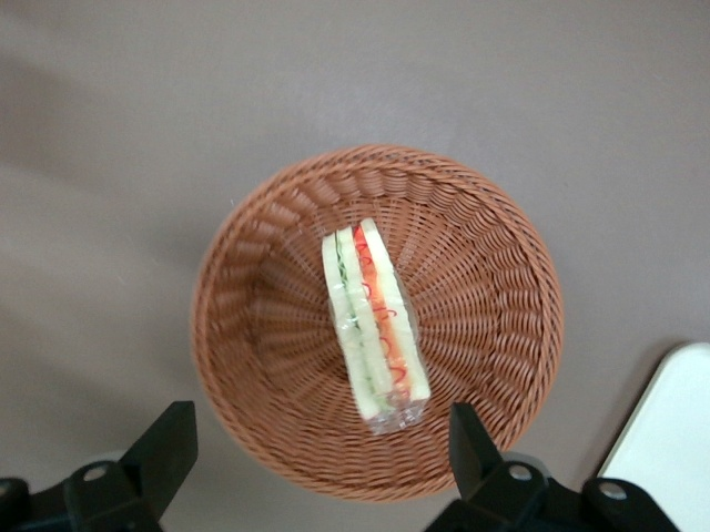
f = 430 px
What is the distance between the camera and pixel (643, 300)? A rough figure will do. 39 cm
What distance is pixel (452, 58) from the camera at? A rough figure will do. 35 cm
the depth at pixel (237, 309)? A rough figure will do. 37 cm
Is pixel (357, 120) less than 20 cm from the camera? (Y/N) N
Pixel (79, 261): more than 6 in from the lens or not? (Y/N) Y
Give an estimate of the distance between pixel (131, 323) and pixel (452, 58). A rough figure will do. 36 cm
